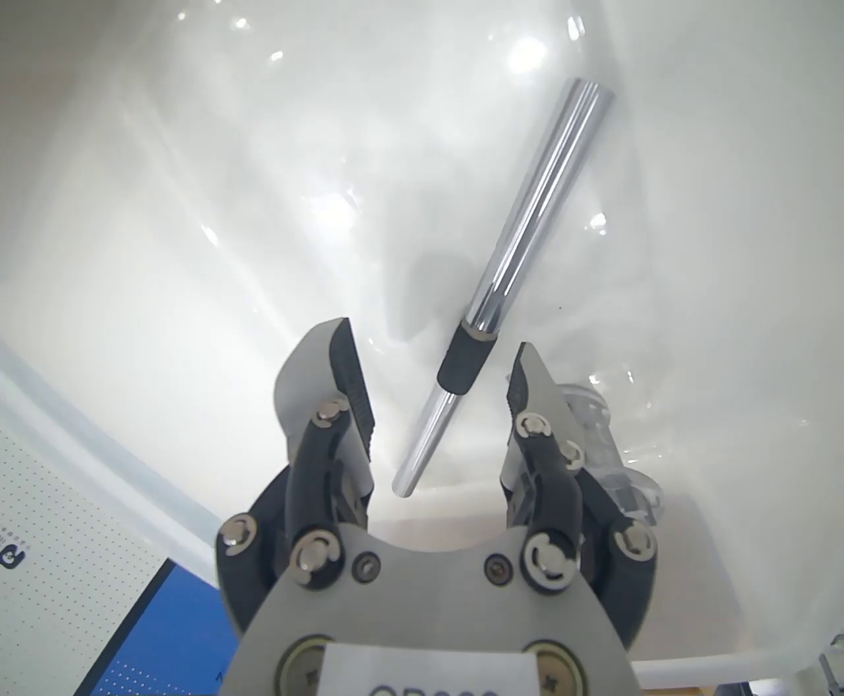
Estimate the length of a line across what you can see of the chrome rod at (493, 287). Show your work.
Actual span ~ 1.6 cm
Edges: (479, 281), (515, 297)
Apparent span = sqrt((515 - 479)**2 + (297 - 281)**2) = 39 px
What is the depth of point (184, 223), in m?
0.14
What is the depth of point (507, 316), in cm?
14.0
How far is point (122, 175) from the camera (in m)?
0.13
